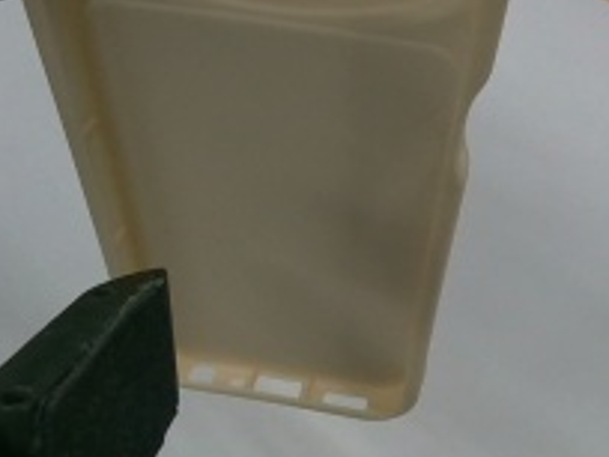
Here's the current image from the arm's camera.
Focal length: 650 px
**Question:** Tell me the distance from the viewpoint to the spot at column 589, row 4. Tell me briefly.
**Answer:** The estimated depth of the spot at column 589, row 4 from the camera is 41.0 cm.

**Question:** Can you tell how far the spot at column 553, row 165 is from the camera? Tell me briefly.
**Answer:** The depth of the spot at column 553, row 165 is 31.5 cm.

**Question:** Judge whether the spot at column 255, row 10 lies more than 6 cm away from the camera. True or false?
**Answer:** True.

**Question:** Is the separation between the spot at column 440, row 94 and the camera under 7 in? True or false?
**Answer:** True.

